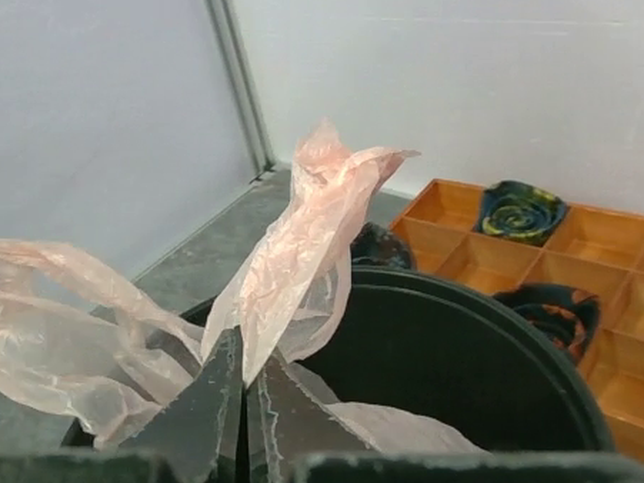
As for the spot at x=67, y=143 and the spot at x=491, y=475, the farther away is the spot at x=67, y=143.
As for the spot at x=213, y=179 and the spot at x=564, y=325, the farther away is the spot at x=213, y=179.
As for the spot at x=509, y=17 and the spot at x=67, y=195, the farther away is the spot at x=67, y=195.
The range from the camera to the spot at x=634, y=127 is 661 millimetres.
